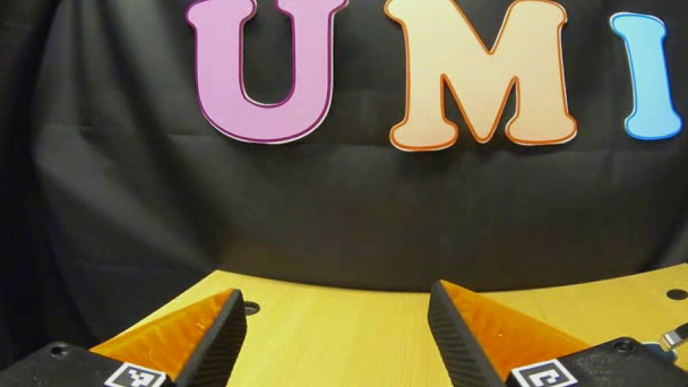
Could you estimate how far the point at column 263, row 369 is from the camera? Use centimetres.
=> 44.7 centimetres.
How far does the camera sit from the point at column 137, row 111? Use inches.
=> 25.3 inches, roughly.
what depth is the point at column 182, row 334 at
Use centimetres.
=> Maybe 10.9 centimetres.
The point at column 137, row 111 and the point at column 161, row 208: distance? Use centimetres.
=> My estimate is 23.5 centimetres.
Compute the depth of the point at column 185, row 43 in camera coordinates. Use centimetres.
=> 59.6 centimetres.
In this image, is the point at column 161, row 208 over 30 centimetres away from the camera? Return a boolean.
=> True
